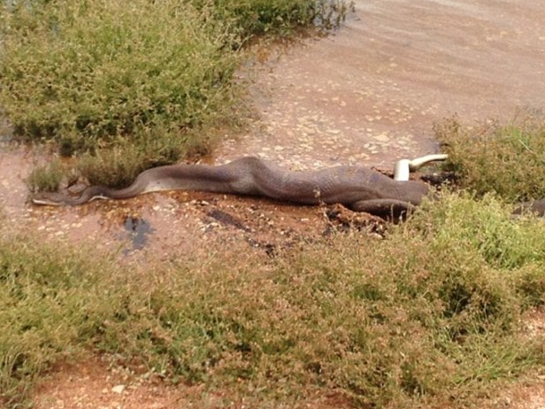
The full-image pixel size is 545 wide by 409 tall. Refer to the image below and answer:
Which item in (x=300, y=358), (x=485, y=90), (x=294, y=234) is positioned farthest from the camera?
(x=485, y=90)

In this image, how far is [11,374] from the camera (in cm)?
429

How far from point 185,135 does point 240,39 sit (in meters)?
2.31

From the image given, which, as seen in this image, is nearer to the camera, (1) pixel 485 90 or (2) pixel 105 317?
(2) pixel 105 317

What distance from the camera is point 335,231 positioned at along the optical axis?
5939 millimetres

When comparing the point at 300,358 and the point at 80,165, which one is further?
the point at 80,165

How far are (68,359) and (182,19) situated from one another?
409cm

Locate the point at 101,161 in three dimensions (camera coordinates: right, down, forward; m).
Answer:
(-1.33, -0.33, 6.26)

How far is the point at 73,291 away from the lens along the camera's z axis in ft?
15.2

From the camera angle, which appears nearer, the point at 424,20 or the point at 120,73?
the point at 120,73

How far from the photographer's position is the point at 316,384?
4349 mm

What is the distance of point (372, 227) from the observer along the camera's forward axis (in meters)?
6.04

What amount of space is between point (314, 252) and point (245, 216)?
1.18 metres

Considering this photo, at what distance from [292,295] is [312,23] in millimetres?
5352

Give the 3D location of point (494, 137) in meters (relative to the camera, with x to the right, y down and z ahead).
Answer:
(1.89, -0.57, 6.92)

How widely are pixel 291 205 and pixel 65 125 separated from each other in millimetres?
2066

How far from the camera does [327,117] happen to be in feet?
25.1

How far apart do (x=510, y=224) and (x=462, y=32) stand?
15.4 feet

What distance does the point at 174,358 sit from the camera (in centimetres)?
446

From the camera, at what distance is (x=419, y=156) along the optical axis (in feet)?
23.3

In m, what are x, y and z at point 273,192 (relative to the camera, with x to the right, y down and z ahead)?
(0.01, -0.09, 6.33)

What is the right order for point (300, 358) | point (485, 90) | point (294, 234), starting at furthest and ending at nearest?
point (485, 90) → point (294, 234) → point (300, 358)

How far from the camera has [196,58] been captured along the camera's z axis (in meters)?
7.19
